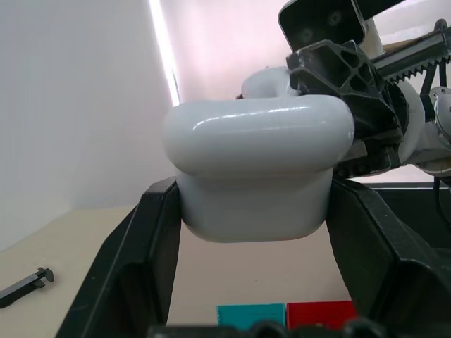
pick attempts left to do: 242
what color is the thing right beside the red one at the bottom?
teal
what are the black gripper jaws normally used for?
they're used for grabbing and holding things.
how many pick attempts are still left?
there are 242 pick attempts left.
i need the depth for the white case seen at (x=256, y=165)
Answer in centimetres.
7.1 cm
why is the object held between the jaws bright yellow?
it isn't yellow, the object between the jaws is glossy white.
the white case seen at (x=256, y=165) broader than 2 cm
yes
